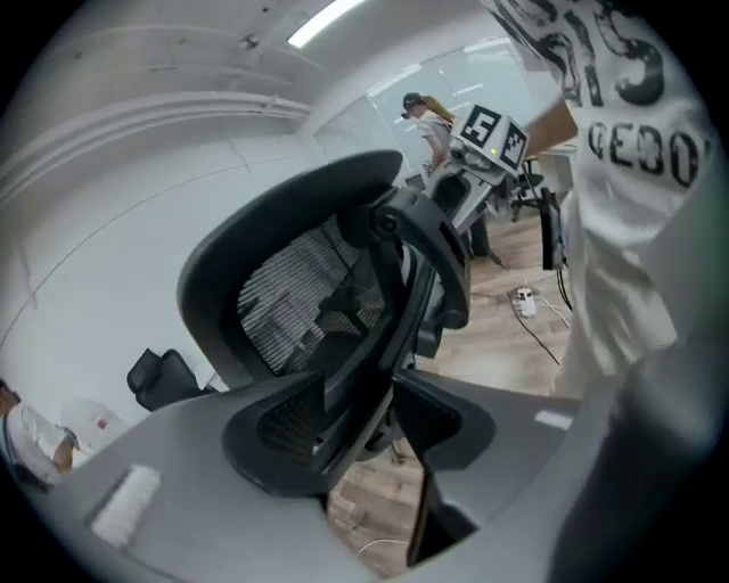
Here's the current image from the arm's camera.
Input: which is deeper the point at (491, 305) or the point at (239, 196)
Output: The point at (239, 196).
Input: whats closer to the camera the point at (316, 136) or the point at (491, 295)
Output: The point at (491, 295).
Input: Tell me the distance between the point at (491, 295) and the point at (316, 136).
Output: ~337.7 cm.
